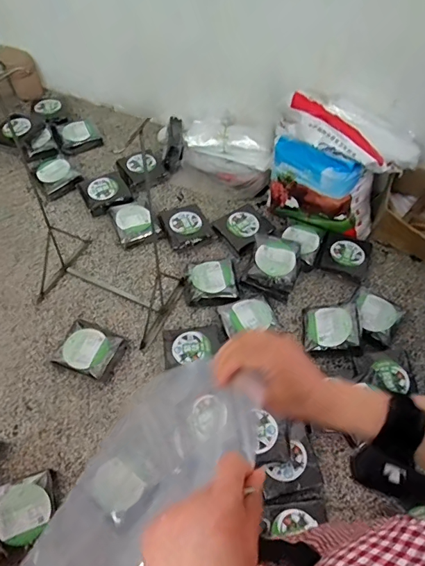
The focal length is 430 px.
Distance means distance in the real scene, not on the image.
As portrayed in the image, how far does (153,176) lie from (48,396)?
1.05m

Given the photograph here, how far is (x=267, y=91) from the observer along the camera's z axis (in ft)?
6.04

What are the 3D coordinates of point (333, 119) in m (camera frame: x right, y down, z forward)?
(0.443, -0.597, 1.563)

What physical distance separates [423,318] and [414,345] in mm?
121

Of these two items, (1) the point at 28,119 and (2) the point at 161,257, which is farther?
(1) the point at 28,119

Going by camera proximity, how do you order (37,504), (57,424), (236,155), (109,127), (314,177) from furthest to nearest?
(109,127)
(236,155)
(314,177)
(57,424)
(37,504)

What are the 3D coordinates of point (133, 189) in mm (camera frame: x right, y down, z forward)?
(-353, -419, 1918)

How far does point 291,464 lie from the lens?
4.084 feet

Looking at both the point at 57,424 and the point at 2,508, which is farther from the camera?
the point at 57,424

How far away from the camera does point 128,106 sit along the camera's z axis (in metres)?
2.34

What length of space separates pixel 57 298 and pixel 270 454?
975 mm

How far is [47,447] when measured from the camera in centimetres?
135.7

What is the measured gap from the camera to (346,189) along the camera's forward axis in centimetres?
166.6

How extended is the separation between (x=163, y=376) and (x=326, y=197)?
0.93 meters

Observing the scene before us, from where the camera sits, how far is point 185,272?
1.70 metres

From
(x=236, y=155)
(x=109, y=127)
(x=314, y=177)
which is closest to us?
(x=314, y=177)

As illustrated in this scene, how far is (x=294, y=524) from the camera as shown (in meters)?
1.17

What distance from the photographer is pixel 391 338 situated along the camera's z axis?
4.978 feet

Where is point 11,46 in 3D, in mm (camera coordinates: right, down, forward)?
(-1067, -1255, 2272)

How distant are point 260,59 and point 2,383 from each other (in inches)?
63.48

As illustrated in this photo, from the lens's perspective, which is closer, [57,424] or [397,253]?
[57,424]

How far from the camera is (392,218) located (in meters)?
1.71

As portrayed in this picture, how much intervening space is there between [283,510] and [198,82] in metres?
1.79
